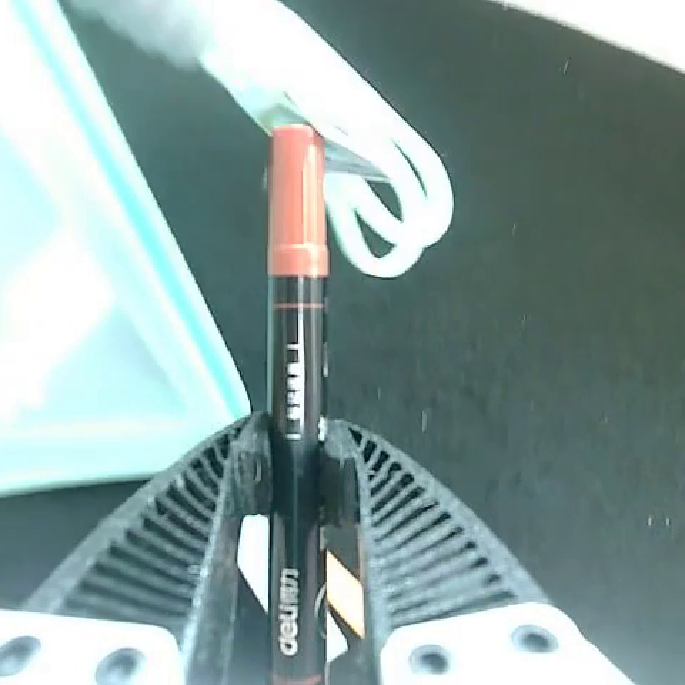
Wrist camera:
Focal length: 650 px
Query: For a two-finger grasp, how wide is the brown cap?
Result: Roughly 1.1 centimeters
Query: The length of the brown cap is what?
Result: Roughly 3.2 centimeters
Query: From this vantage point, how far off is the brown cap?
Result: Roughly 13.5 centimeters
